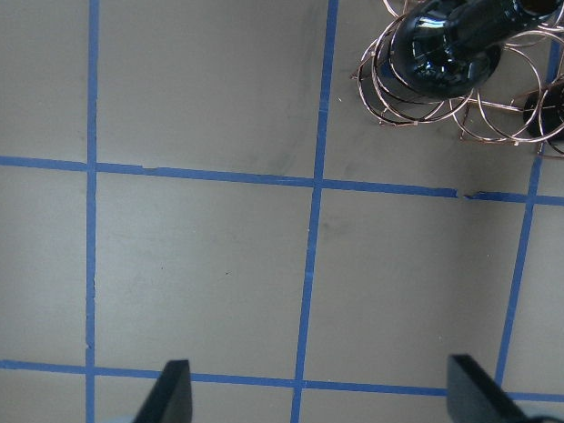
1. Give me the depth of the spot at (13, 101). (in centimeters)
44.5 cm
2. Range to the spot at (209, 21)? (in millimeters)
431 mm
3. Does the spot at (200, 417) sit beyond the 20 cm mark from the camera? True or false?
True
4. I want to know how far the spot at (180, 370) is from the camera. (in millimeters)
135 mm
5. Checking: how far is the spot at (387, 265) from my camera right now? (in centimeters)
47.7 cm
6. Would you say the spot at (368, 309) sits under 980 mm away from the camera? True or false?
True
